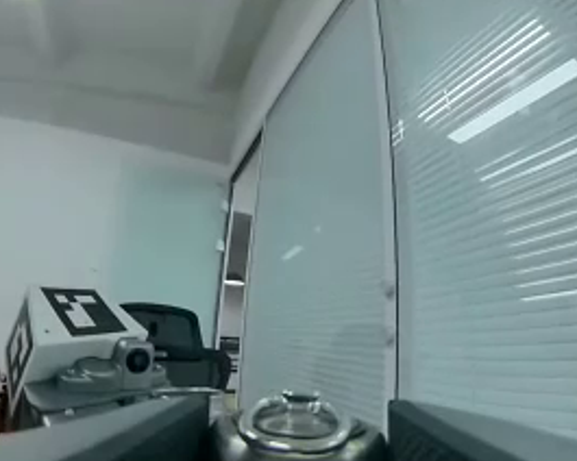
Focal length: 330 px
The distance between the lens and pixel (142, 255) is 2.39 metres.
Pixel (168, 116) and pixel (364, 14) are 2.27 metres apart.
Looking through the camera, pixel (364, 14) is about 1.03 metres away.
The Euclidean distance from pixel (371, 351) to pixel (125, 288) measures 2.13 metres.
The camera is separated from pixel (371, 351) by 0.68 metres.
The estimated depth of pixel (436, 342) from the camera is 0.54 metres.
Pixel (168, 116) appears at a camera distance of 2.83 metres.
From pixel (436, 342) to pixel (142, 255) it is 2.31 metres.
